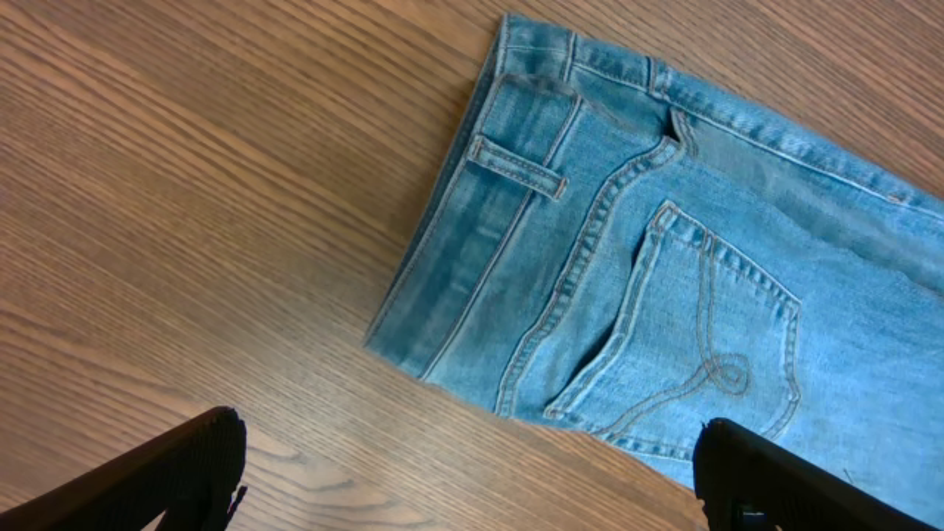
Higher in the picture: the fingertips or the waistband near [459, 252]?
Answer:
In the picture, the waistband near [459, 252] appears higher than the fingertips.
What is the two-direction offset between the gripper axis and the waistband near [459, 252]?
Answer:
Go 0.6 centimetres to the left and 2.5 centimetres down.
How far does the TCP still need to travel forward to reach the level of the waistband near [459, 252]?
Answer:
14.2 centimetres from the fingertips.
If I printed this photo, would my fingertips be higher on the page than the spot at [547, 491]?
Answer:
Yes.
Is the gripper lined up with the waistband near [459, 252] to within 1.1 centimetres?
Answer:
No
